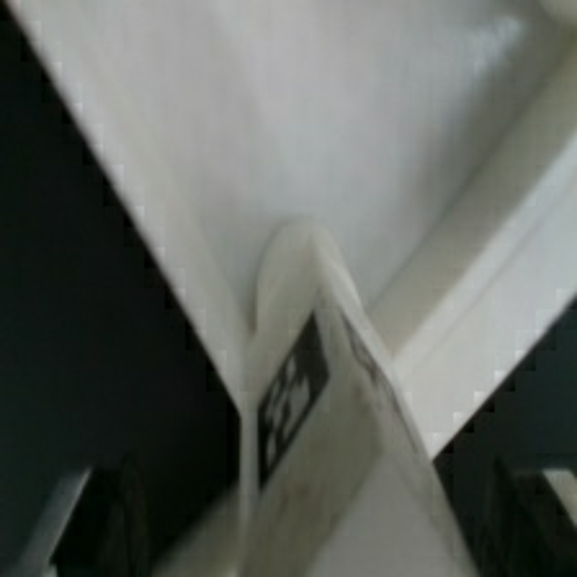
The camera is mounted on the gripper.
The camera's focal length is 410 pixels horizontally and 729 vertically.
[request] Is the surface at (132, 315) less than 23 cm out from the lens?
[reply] Yes
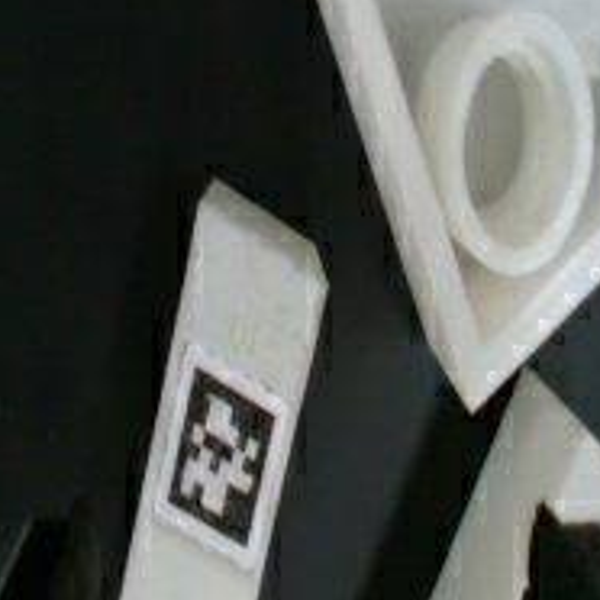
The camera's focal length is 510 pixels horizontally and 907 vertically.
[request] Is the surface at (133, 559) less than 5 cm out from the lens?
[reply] No
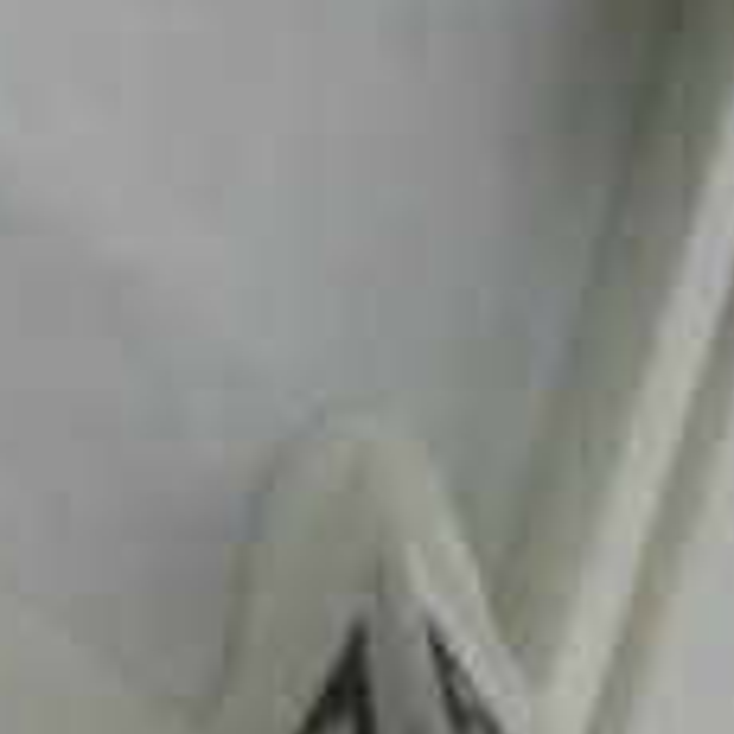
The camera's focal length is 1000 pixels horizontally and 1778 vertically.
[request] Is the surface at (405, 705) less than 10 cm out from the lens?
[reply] Yes
